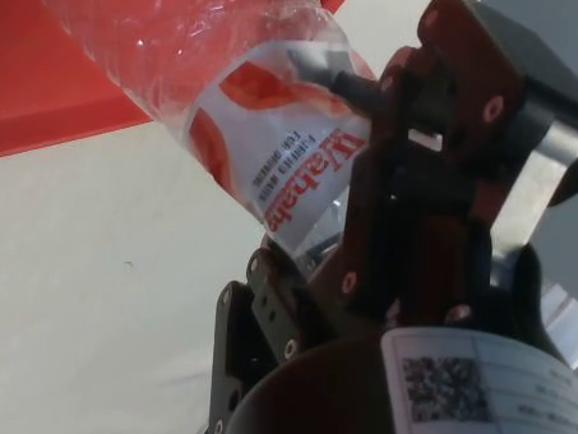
Looking at this photo, what's the depth of the spot at pixel [158, 180]? (Unit: metres) Reply in plain English.
Along the camera's viewing axis, the spot at pixel [158, 180] is 0.480 meters out.
How far does the bottle located at [208, 46] lie from the point of view of this shot? (Unit: metres) Reply in plain English.
The depth of the bottle located at [208, 46] is 0.209 meters.
I'd like to know the distance between the spot at pixel [14, 324] and the bottle located at [208, 46]. (Unit: metres) Reply in plain English.
Measured in 3D, the distance from the spot at pixel [14, 324] to the bottle located at [208, 46] is 0.336 meters.
The spot at pixel [128, 60] or the spot at pixel [14, 324], farther from camera? Reply in plain English.
In terms of distance to the camera, between the spot at pixel [128, 60] and the spot at pixel [14, 324] the larger belongs to the spot at pixel [14, 324].
How far is the spot at pixel [545, 4] from where the picture was taken? (Unit: metres) Reply in plain English.
Along the camera's viewing axis, the spot at pixel [545, 4] is 1.187 meters out.
Measure the spot at pixel [128, 60] to the spot at pixel [158, 180], straight line. (Unit: metres) Reply in plain English.
A string stretched from the spot at pixel [128, 60] to the spot at pixel [158, 180] would measure 0.258 meters.
Is distance camera to the spot at pixel [36, 73] smaller than 0.2 meters?
nope
So which is further, the spot at pixel [51, 93] or the spot at pixel [161, 381]? Reply in plain English.
Comparing the spot at pixel [51, 93] with the spot at pixel [161, 381], the object at greater depth is the spot at pixel [161, 381].
